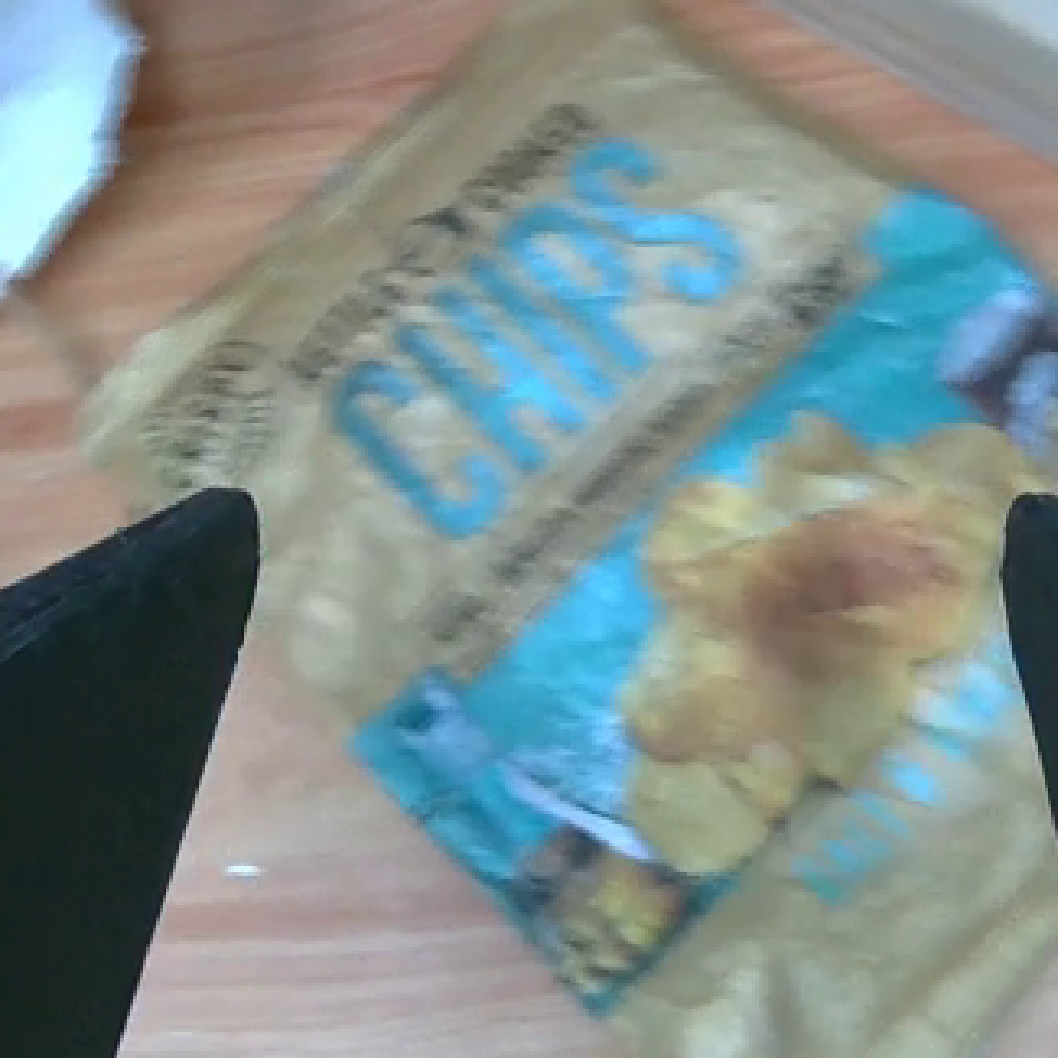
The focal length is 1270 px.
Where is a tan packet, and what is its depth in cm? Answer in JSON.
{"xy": [633, 418], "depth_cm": 32.2}
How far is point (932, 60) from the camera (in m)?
0.362
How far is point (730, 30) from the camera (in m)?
0.392
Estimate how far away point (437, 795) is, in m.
0.307
